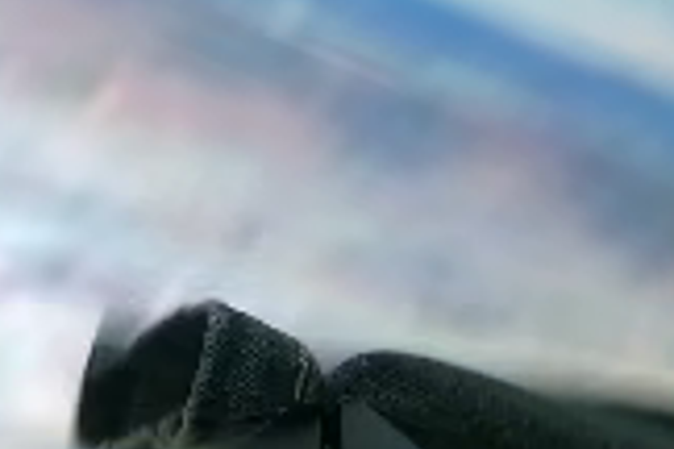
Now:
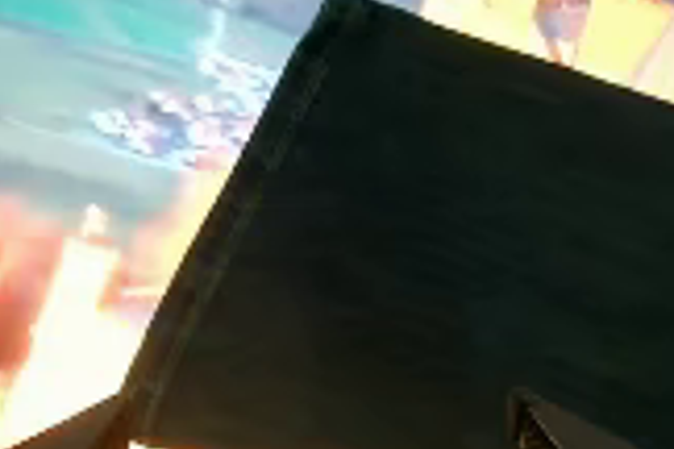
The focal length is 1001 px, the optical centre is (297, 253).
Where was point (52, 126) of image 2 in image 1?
out of view
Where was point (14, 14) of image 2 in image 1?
out of view
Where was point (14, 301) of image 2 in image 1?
out of view
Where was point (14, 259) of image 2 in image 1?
out of view
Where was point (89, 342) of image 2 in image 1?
out of view
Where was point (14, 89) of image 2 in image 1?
out of view
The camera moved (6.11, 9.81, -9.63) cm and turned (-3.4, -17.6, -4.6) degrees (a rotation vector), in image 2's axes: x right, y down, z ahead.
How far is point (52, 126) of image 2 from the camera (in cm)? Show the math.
Match in image 1: out of view, so can't triangulate
Estimated depth: about 46.4 cm
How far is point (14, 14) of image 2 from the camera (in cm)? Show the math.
Match in image 1: out of view, so can't triangulate
Estimated depth: about 47.3 cm
